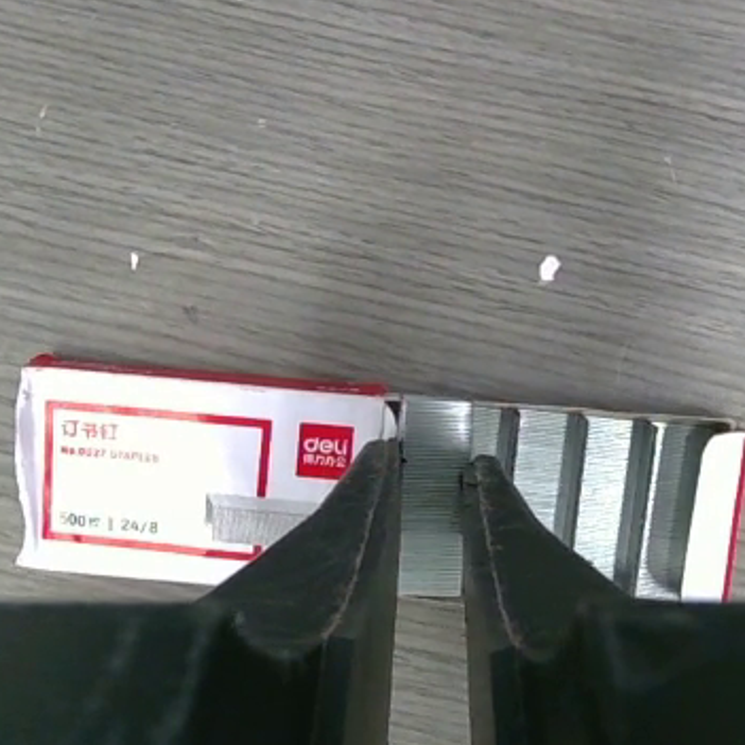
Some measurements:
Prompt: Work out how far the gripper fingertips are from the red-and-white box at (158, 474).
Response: Approximately 2.0 inches.

